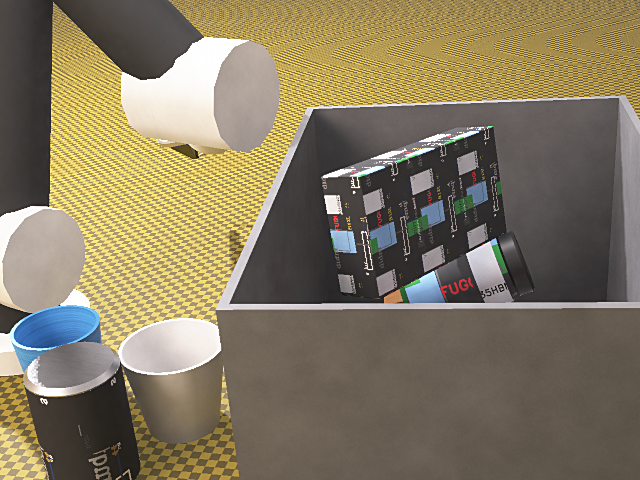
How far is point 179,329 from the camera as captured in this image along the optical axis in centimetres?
83.3

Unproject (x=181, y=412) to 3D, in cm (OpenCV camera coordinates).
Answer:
(-11.6, 14.4, 77.7)

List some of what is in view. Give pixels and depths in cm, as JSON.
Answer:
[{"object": "box", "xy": [413, 210], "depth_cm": 69.6}, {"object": "jar", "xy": [476, 276], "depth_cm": 77.4}]

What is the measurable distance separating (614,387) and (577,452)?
2.01 inches

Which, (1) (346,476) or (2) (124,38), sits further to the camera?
(2) (124,38)

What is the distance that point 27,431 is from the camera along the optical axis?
83.1cm

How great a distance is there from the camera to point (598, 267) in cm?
93.7

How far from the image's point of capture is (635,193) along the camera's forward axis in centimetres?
79.0

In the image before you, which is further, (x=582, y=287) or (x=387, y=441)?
(x=582, y=287)

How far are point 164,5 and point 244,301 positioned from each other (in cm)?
38.1

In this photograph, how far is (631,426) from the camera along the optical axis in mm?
550

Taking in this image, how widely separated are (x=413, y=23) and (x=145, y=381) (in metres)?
1.626

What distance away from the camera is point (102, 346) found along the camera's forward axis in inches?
29.10

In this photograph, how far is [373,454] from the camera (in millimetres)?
583

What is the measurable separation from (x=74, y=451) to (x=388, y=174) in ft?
1.042

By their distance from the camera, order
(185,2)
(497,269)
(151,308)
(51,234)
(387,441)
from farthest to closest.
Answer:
1. (185,2)
2. (151,308)
3. (51,234)
4. (497,269)
5. (387,441)

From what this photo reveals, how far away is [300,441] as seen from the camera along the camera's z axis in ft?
1.921

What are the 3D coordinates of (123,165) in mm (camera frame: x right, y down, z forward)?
(-308, -117, 1455)
